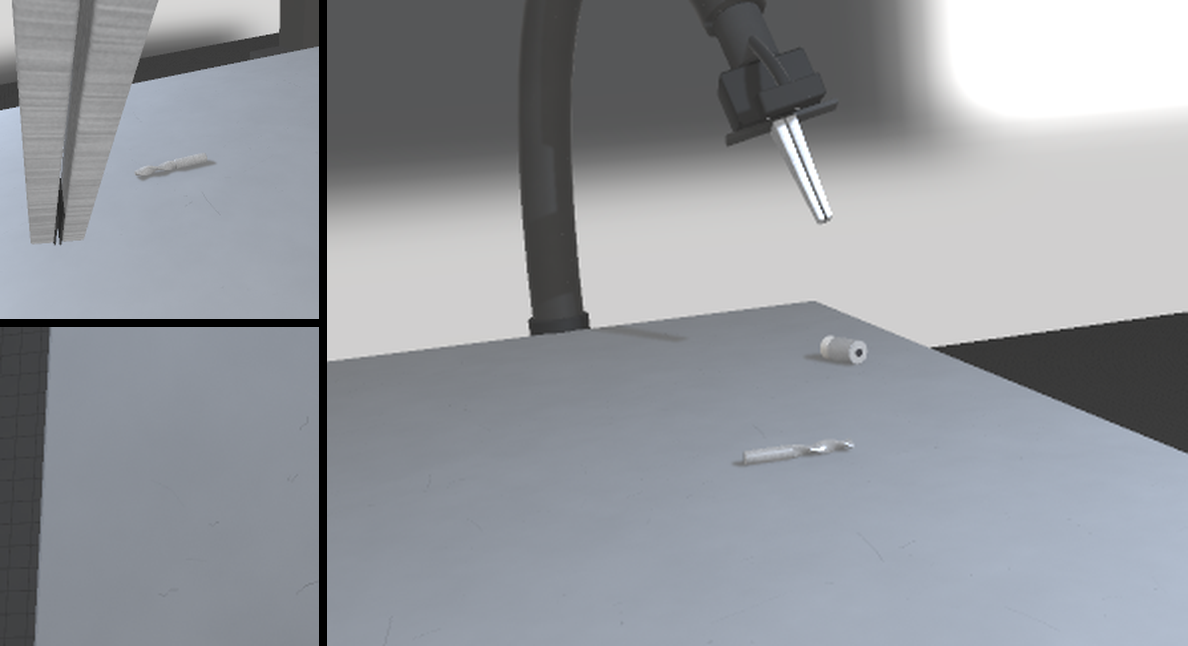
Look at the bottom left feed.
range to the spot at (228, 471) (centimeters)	29.1
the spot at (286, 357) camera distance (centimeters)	29.5
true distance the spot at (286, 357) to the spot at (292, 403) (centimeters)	1.8
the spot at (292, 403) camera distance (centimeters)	29.0
